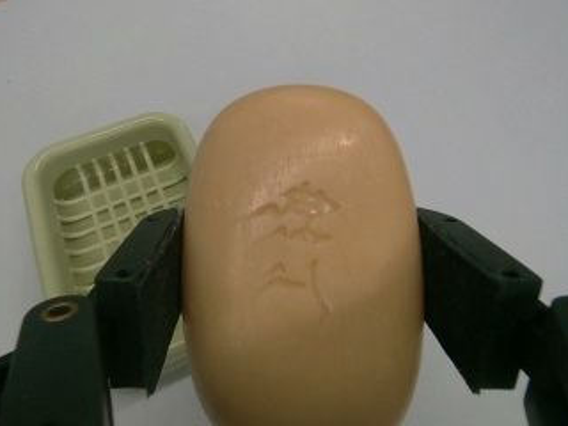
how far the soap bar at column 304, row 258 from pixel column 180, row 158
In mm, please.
I get 139 mm.

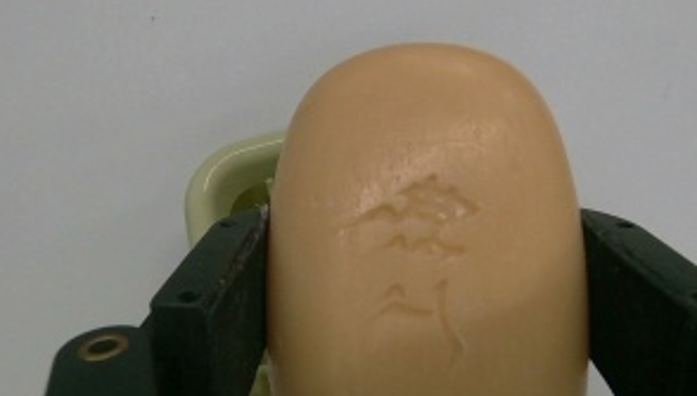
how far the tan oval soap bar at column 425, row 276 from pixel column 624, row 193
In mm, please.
I get 131 mm.

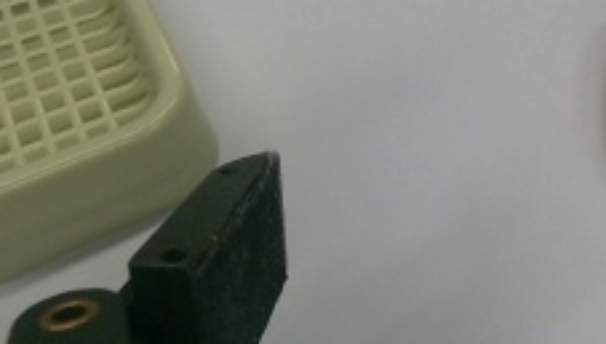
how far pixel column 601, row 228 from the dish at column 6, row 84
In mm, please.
I get 189 mm.

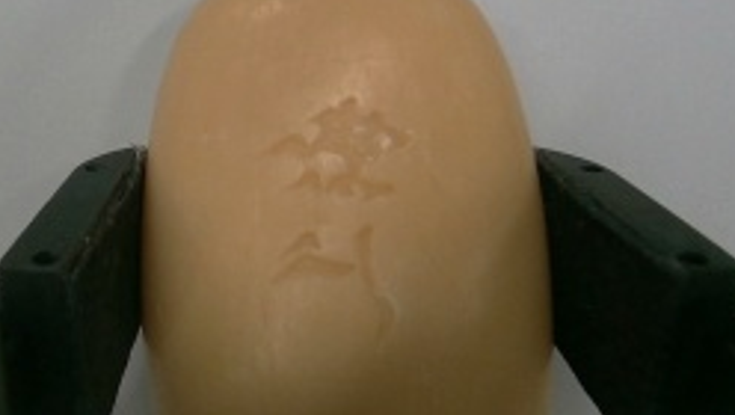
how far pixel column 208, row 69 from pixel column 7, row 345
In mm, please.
I get 42 mm.

